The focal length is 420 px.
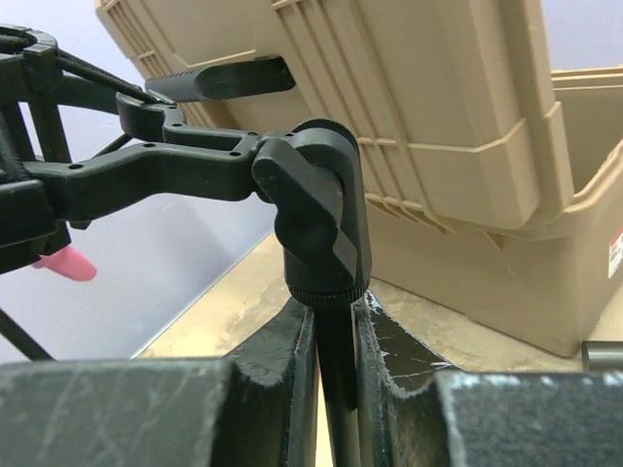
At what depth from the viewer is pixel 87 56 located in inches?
23.15

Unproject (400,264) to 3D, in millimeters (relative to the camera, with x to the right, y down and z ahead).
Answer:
(97, 33, 456)

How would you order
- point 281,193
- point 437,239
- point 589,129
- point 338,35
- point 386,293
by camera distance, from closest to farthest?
point 281,193 → point 338,35 → point 437,239 → point 589,129 → point 386,293

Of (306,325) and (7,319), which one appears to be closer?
(306,325)

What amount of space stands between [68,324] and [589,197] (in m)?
0.63

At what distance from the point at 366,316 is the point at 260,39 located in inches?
8.32

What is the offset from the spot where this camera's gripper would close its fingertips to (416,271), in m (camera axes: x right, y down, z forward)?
(0.102, 0.012, 0.292)

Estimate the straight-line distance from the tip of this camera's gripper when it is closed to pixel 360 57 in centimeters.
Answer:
13.2

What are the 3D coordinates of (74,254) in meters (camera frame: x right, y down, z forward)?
(-0.184, 0.016, 0.340)

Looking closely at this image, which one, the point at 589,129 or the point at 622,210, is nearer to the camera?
the point at 622,210

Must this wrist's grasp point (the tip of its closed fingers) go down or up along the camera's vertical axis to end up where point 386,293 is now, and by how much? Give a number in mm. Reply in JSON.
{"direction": "down", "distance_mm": 44}

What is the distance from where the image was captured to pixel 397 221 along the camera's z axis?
0.40 metres

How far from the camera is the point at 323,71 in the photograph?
0.768 ft

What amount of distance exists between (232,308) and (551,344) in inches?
16.17

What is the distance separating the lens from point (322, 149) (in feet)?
0.30

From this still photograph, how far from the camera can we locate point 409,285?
474 millimetres

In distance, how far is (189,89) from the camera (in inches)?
10.67

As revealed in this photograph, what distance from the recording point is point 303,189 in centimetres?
8.6

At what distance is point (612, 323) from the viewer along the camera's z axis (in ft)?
1.17

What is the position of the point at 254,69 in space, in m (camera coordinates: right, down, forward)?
(-0.034, -0.100, 0.262)

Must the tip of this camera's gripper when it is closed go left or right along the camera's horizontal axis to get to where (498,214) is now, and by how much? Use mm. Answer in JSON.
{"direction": "right", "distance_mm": 90}

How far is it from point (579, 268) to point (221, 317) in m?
0.45

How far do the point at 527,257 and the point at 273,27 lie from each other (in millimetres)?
231

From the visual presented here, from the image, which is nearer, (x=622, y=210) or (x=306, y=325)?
(x=306, y=325)

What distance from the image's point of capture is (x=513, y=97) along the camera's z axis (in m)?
0.19

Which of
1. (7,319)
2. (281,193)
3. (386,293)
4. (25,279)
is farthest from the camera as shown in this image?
(25,279)

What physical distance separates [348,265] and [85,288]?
61.0cm
